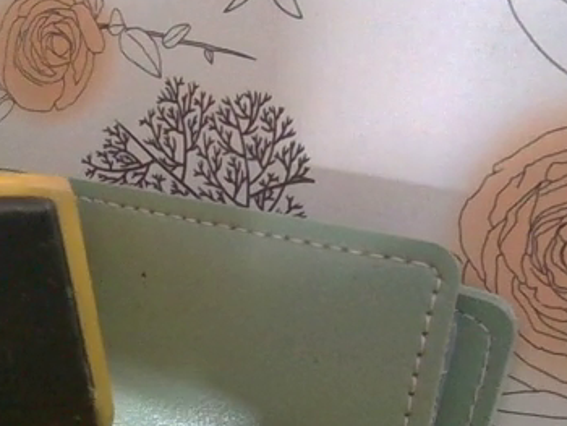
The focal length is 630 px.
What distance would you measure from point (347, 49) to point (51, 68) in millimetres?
60

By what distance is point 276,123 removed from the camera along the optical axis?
0.359 feet

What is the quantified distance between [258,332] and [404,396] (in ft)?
0.079

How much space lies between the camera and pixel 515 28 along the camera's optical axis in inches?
3.84

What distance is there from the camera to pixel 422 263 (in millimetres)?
96

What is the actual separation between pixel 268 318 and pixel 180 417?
24 millimetres

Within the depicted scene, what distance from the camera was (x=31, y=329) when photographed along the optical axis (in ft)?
0.196

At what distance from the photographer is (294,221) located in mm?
100

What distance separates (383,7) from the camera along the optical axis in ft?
0.340

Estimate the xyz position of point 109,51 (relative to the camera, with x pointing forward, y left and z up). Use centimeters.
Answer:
(12.0, 3.3, 3.1)

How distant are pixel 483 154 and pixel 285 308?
3.8 cm

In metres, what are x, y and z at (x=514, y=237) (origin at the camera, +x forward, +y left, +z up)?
(0.097, -0.034, -0.004)

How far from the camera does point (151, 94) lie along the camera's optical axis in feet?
0.385

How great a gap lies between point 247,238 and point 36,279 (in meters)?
0.046

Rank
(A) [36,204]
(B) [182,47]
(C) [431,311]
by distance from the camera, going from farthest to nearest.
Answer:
1. (B) [182,47]
2. (C) [431,311]
3. (A) [36,204]

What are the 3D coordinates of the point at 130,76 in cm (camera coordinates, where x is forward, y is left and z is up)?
(11.9, 2.9, 2.6)

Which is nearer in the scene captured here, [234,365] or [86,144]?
[234,365]

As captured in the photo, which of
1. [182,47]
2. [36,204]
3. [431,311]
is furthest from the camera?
[182,47]

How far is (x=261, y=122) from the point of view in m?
0.110

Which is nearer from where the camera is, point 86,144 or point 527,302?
point 527,302

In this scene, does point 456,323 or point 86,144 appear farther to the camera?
point 86,144

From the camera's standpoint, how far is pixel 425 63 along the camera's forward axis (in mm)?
102
